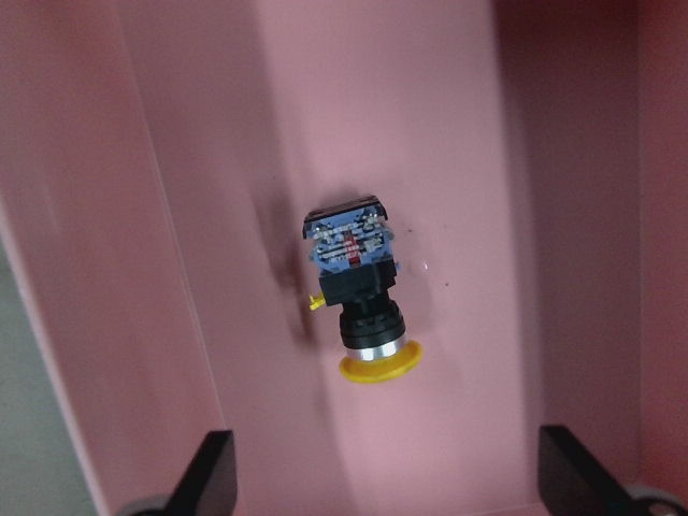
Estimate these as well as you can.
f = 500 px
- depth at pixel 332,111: 220 mm
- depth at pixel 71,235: 156 mm
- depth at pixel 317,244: 207 mm
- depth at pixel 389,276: 212 mm
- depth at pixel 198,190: 225 mm
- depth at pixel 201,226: 229 mm
